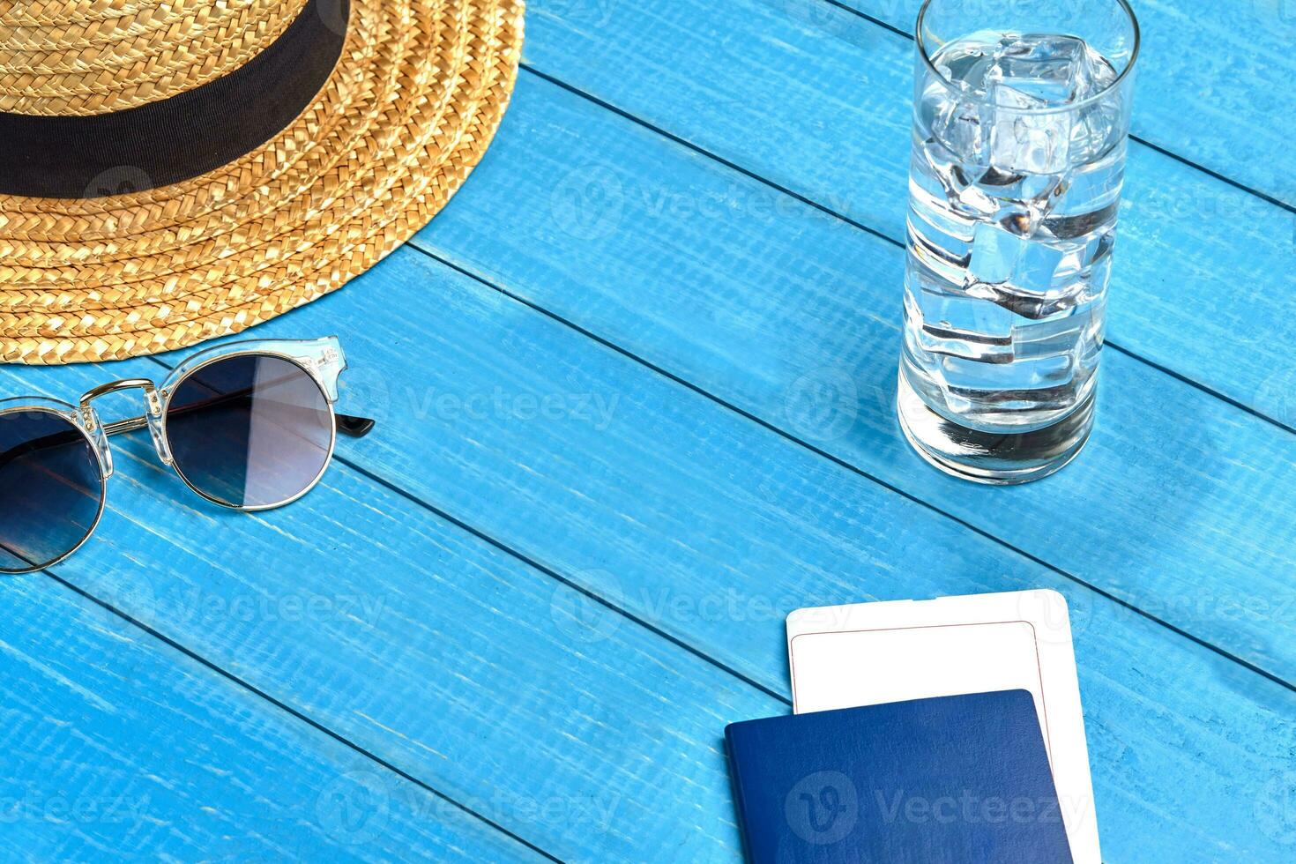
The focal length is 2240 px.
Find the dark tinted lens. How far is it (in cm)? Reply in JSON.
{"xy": [250, 430], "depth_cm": 66.2}
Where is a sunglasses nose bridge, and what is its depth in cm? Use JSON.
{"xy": [132, 421], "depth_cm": 65.9}
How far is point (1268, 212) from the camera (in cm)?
69.1
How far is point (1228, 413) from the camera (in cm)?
66.1
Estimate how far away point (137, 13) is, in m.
0.611
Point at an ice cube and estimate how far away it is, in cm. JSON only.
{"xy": [1044, 68], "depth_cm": 60.3}
